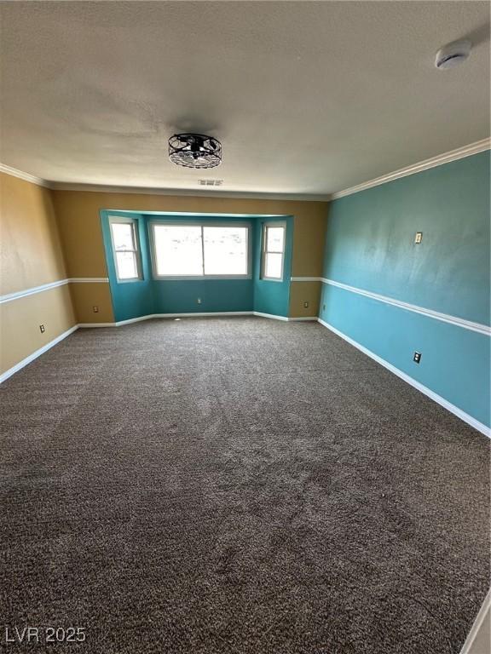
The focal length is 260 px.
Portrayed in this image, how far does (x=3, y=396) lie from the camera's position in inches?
103

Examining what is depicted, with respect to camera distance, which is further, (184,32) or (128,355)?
(128,355)

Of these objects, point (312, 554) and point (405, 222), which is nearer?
point (312, 554)

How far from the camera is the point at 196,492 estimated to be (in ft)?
5.50

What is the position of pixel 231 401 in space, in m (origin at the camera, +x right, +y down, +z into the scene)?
(-0.14, 0.76, 2.63)

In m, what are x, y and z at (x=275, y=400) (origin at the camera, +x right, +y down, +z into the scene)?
(0.31, 0.76, 2.66)

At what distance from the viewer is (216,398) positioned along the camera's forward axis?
266 cm

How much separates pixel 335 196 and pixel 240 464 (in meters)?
4.40

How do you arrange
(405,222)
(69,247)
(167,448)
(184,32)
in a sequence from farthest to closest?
(69,247) > (405,222) > (167,448) > (184,32)

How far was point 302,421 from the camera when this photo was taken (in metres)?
2.36

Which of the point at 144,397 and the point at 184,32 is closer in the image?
the point at 184,32

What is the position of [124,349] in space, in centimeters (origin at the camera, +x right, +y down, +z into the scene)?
(-180, 34, 383)

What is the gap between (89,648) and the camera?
3.35 ft

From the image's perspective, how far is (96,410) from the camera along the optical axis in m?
2.46

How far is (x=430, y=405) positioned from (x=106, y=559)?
9.49 feet

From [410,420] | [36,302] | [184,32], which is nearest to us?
[184,32]

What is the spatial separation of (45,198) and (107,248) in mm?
1022

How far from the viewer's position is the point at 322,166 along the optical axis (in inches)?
111

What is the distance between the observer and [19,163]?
2820 mm

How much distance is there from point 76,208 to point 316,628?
5.35 m

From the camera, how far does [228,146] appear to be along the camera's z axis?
2.27 metres

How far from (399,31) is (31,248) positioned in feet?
14.1

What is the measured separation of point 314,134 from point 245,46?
1.07 metres
